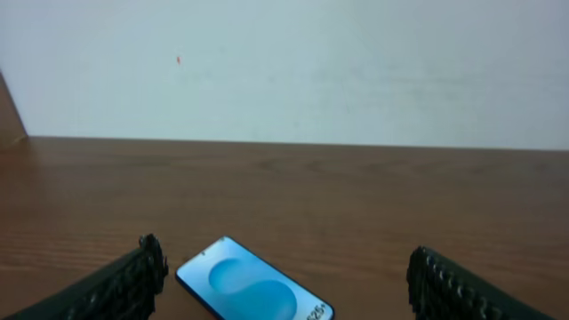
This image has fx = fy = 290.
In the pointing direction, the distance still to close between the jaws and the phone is 135 mm.
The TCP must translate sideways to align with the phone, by 51 mm to the left.
